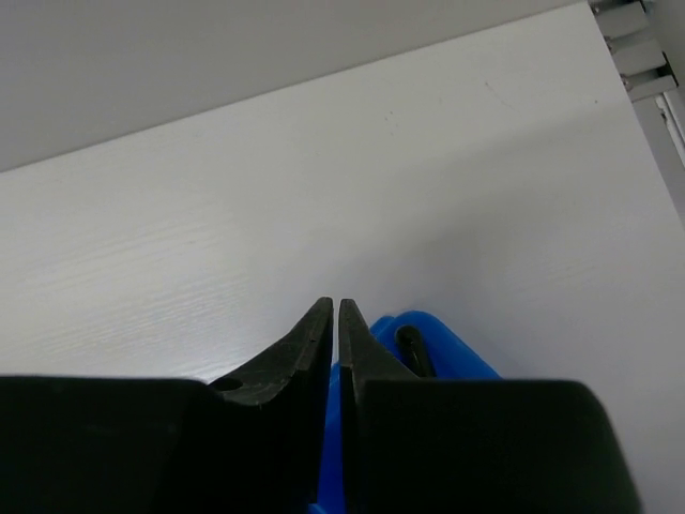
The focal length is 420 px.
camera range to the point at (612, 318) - 25.5 cm.
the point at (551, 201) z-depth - 26.1 cm.
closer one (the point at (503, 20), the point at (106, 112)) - The point at (106, 112).
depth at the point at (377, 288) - 24.9 cm.
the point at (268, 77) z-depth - 24.5 cm.
